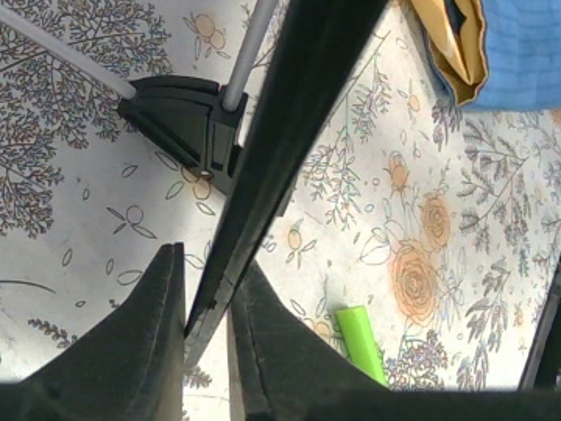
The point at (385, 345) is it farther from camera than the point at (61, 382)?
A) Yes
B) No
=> A)
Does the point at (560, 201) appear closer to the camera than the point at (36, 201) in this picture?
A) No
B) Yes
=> A)
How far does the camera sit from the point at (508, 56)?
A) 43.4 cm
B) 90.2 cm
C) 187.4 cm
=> A)
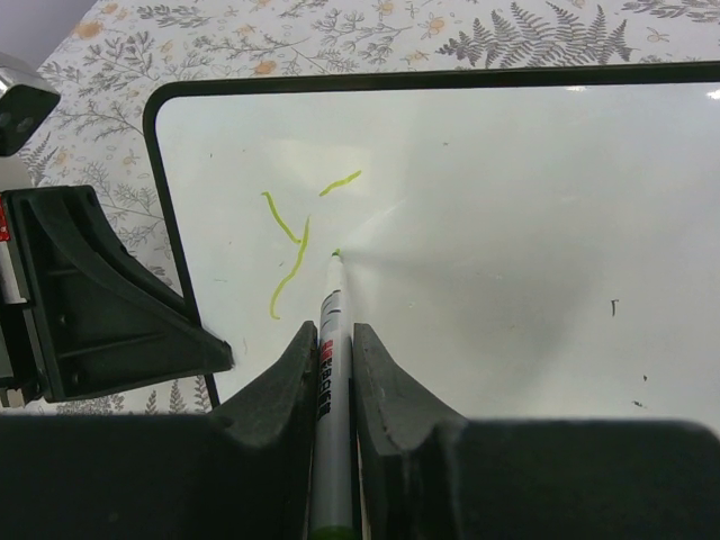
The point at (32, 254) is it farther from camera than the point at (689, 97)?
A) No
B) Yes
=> B)
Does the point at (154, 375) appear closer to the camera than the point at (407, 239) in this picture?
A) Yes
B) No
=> B)
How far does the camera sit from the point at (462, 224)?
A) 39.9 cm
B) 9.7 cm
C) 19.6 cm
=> C)
